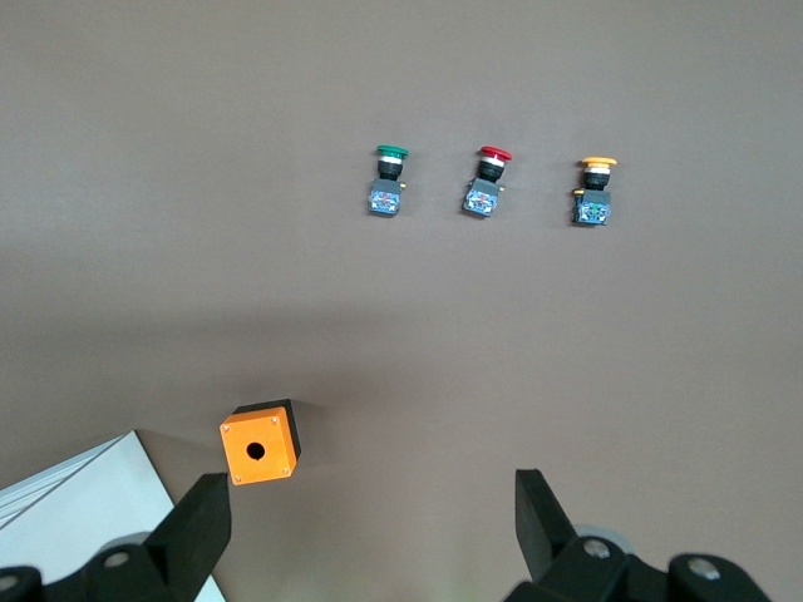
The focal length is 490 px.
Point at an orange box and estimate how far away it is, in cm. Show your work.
Pixel: (260, 435)
Endpoints: (225, 449), (296, 435)
Apparent size = sqrt((296 - 225)^2 + (449 - 435)^2) = 72 px
True size ≈ 8.5 cm
Distance = focal length * true size / apparent size = 490 * 8.5 / 72 = 57.8 cm
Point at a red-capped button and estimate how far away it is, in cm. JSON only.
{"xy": [497, 153], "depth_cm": 55.9}
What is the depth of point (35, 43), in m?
0.568
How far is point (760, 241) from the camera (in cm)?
60.1
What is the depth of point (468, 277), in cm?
60.8
